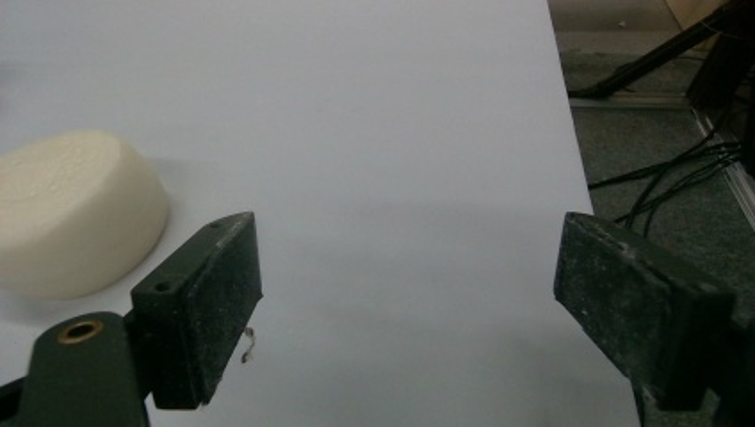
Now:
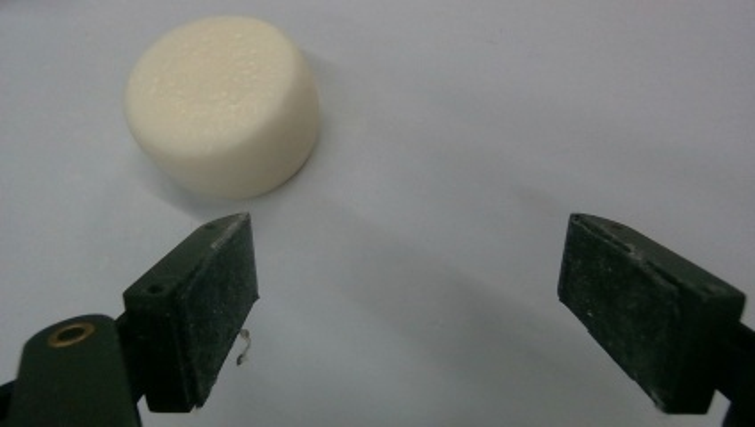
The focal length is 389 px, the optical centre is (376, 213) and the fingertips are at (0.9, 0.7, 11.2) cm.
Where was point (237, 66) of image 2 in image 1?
[61, 164]
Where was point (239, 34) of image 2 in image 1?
[67, 142]
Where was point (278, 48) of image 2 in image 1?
[103, 143]
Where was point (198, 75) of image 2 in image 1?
[21, 180]
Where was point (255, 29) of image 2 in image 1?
[83, 135]
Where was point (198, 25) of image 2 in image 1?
[29, 144]
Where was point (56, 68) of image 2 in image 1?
out of view
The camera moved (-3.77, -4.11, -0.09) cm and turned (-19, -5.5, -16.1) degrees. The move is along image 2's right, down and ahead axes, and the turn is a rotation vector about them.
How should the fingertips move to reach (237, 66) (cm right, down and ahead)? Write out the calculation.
Same point in image 1: (61, 164)
Lens distortion: small
With the camera's turn undone = (61, 164) rotated by (19, 5.5, 16.1) degrees = (125, -59)
Shift in y = -59 − 66 = -125 px
Pixels from centre = -59 − 213 = -272 px
Depth = (focal length × move down − pixels from centre × move ahead) / shift = (389 × (-4.11) − (-272) × (-0.09)) / (-125) = (-1598.79 − 24.48) / (-125) = -1623.27 / (-125) = 13.0 cm
Right of the camera = (x − centre x) × depth / focal length = (237 − 376) × 13.0 / 389 = -4.6 cm
Down from the camera = (y − centre y) × depth / focal length = (66 − 213) × 13.0 / 389 = -4.9 cm
From the fingertips = (right, down, depth) − fingertips = (-4.6, -4.9, 13.0) − (0.9, 0.7, 11.2) = (-5.5, -5.6, 1.8) cm
Between the fingers? no
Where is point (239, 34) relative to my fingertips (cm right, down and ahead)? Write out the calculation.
Same point in image 1: (67, 142)
Lens distortion: small
With the camera's turn undone = (67, 142) rotated by (19, 5.5, 16.1) degrees = (133, -84)
Shift in y = -84 − 34 = -118 px
Pixels from centre = -84 − 213 = -297 px
Depth = (focal length × move down − pixels from centre × move ahead) / shift = (389 × (-4.11) − (-297) × (-0.09)) / (-118) = (-1598.79 − 26.73) / (-118) = -1625.52 / (-118) = 13.8 cm
Right of the camera = (x − centre x) × depth / focal length = (239 − 376) × 13.8 / 389 = -4.9 cm
Down from the camera = (y − centre y) × depth / focal length = (34 − 213) × 13.8 / 389 = -6.4 cm
From the fingertips = (right, down, depth) − fingertips = (-4.9, -6.4, 13.8) − (0.9, 0.7, 11.2) = (-5.8, -7.1, 2.6) cm
Between the fingers? no
